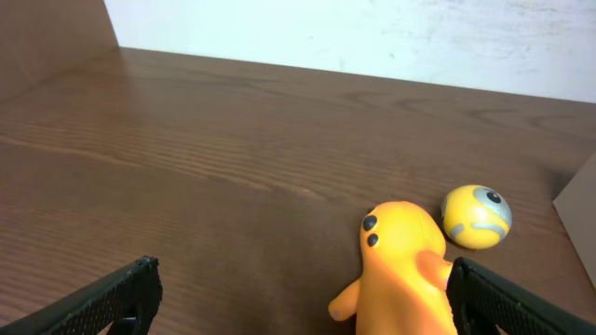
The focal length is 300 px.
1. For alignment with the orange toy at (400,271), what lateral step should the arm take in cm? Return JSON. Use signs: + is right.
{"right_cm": 6.6}
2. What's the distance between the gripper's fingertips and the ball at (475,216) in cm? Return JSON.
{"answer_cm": 21.7}
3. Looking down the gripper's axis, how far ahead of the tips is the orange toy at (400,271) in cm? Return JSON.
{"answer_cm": 7.6}
